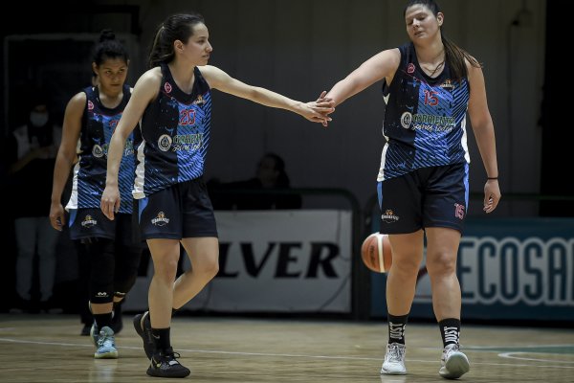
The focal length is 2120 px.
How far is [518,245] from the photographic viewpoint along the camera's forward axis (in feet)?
66.3

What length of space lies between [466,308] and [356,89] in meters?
8.90

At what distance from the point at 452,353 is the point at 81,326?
8.08 metres

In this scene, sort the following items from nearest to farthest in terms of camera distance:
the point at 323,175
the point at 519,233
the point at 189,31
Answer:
the point at 189,31
the point at 519,233
the point at 323,175

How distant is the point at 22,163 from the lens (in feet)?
74.8

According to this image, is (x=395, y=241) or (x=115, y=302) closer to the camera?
(x=395, y=241)

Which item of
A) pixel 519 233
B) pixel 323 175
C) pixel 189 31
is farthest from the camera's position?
pixel 323 175

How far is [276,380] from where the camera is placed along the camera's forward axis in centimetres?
1164

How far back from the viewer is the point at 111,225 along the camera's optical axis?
49.2ft

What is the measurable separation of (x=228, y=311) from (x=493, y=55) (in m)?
4.36

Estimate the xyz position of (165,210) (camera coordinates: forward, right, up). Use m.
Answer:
(11.80, -0.68, -0.10)

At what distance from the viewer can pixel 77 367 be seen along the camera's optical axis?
42.1ft

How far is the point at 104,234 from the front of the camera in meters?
14.8

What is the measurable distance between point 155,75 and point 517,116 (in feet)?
39.8

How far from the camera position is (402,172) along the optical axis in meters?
12.1

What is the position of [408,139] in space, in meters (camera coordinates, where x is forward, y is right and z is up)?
(12.09, 0.70, 0.30)

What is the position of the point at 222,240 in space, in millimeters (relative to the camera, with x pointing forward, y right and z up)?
(21736, -662, -505)

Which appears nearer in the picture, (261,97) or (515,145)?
(261,97)

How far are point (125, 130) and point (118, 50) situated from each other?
305 centimetres

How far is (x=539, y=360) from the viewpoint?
48.0ft

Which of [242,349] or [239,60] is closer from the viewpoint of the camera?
[242,349]

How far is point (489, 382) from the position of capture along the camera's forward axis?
11784 mm

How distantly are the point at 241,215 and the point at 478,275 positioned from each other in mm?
2751
